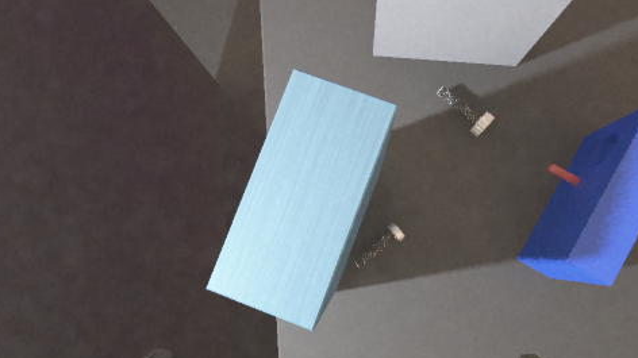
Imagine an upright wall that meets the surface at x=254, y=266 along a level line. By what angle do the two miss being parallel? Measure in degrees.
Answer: 90 deg
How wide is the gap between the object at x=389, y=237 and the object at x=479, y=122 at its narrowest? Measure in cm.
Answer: 9 centimetres
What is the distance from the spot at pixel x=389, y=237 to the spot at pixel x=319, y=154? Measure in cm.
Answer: 16 centimetres
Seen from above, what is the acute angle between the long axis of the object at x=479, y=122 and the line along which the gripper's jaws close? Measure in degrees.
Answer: 41 deg
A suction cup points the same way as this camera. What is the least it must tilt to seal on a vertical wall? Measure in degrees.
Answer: 79 deg
